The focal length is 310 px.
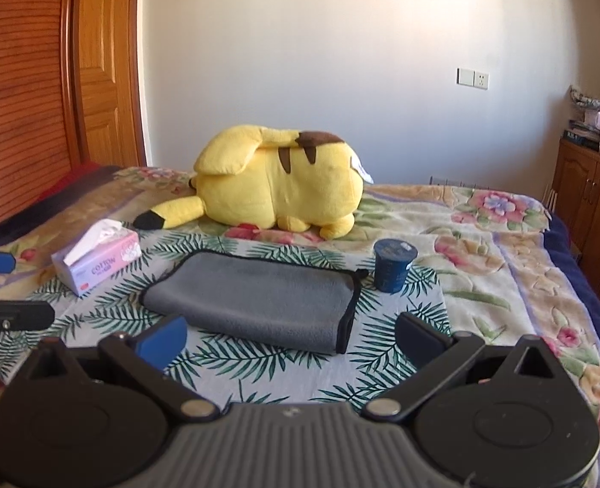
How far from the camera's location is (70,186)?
74.9 cm

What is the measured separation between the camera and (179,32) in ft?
4.63

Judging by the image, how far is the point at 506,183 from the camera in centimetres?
139.5

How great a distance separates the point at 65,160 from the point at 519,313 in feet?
4.00

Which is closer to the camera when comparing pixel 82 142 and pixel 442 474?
pixel 442 474

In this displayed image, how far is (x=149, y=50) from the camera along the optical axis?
149.4 centimetres

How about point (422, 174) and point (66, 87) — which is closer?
point (66, 87)

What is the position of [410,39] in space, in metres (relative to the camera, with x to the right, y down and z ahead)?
(0.531, -0.966, 1.213)

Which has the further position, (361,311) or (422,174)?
(422,174)

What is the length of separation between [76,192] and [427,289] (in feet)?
3.00

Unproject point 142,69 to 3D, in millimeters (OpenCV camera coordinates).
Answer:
(-959, -1067, 1551)

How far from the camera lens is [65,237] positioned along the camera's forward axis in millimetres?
577

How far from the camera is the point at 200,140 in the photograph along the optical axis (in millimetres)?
1722

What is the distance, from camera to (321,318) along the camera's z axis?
1.269 feet

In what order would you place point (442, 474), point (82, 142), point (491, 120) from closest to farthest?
point (442, 474) → point (82, 142) → point (491, 120)

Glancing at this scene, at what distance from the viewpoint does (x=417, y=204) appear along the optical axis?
79.3cm

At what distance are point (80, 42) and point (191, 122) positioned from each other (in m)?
0.84

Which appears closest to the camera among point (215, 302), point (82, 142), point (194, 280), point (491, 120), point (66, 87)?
point (215, 302)

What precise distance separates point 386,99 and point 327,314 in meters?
1.32

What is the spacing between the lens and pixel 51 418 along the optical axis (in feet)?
0.14

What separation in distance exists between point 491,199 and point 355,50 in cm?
99.7

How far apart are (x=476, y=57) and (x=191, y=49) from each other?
150.5 centimetres
